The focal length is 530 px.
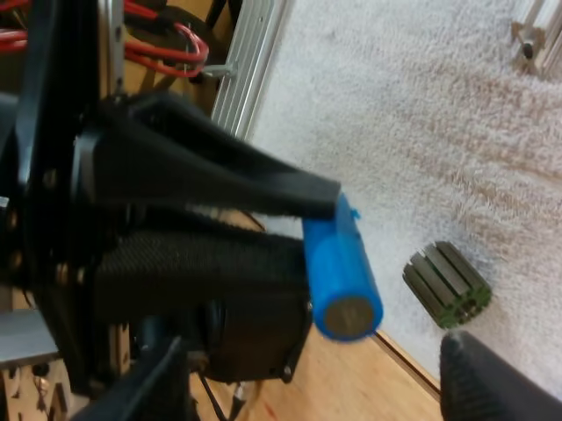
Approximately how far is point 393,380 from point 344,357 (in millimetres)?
56

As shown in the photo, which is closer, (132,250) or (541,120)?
(132,250)

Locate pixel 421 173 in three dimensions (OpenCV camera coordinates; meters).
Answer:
(0.099, -0.034, 0.396)

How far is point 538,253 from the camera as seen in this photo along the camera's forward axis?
31.6 centimetres

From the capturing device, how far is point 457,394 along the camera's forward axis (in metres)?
0.105

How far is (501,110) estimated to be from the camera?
1.137 ft

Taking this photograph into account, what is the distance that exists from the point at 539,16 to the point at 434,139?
4.24 inches

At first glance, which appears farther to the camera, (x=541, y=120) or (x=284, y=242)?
(x=541, y=120)

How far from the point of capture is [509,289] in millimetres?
329

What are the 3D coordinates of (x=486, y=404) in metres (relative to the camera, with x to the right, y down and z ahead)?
(0.034, 0.032, 0.093)

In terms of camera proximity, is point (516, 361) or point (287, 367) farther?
point (287, 367)

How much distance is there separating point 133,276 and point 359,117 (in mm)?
328

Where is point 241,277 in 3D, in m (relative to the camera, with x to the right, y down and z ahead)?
(-0.015, 0.019, 0.174)

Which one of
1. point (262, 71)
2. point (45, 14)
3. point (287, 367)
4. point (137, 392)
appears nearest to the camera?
point (137, 392)

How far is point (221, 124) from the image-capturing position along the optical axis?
0.640 m

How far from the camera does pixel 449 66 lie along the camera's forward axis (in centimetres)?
38.6

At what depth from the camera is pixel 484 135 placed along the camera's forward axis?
35.5cm

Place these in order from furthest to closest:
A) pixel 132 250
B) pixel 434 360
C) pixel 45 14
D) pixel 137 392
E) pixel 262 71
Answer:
pixel 262 71
pixel 434 360
pixel 132 250
pixel 45 14
pixel 137 392

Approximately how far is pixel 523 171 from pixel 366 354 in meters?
0.185

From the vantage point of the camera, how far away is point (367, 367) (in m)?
0.421

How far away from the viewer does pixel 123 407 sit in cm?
8.5

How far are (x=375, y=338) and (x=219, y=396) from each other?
256mm

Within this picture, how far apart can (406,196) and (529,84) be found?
11.6 cm
